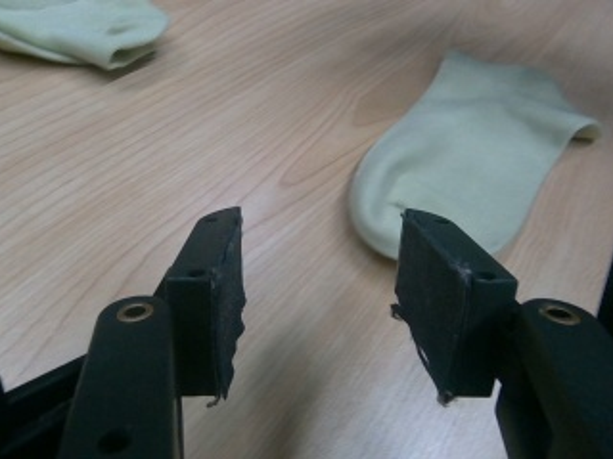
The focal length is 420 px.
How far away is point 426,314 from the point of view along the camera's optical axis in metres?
0.09

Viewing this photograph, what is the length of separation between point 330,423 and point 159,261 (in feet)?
0.25

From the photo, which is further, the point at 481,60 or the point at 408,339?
the point at 481,60

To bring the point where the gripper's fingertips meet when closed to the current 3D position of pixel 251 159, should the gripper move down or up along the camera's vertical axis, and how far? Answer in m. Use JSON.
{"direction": "up", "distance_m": 0.038}

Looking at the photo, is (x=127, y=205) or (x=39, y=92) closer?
(x=127, y=205)

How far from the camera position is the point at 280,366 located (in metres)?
0.13

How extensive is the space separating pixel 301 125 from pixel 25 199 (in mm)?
119

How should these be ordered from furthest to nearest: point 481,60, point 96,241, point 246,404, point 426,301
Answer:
1. point 481,60
2. point 96,241
3. point 246,404
4. point 426,301

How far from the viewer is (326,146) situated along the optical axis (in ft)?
0.63

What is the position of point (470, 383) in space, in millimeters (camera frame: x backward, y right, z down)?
(-81, 31, 29)

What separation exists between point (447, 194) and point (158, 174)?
124 mm

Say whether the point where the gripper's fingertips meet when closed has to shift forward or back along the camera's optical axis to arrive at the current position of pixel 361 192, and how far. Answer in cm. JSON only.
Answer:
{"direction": "forward", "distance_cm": 5.3}

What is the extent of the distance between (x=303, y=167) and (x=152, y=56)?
0.10 metres

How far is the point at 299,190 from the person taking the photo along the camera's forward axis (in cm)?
17.2

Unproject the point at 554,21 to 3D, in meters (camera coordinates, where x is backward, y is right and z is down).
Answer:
(-0.343, 0.198, -0.167)

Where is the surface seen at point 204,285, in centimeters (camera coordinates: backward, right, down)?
(-6.7, -1.7, 0.9)

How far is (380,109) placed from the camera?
21.9 centimetres

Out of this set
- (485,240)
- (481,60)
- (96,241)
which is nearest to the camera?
(96,241)

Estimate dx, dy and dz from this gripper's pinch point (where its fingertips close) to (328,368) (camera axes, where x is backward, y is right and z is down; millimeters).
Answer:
(-15, 3, 35)

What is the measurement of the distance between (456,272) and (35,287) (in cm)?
12.1

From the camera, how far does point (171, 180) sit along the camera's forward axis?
0.16 m

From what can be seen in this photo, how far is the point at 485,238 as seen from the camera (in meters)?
0.17

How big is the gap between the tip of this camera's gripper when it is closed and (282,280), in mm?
34

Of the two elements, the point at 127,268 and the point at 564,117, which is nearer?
the point at 127,268

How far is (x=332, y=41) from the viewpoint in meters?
0.25

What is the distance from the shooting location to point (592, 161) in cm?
22.9

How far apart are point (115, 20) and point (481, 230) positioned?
7.71 inches
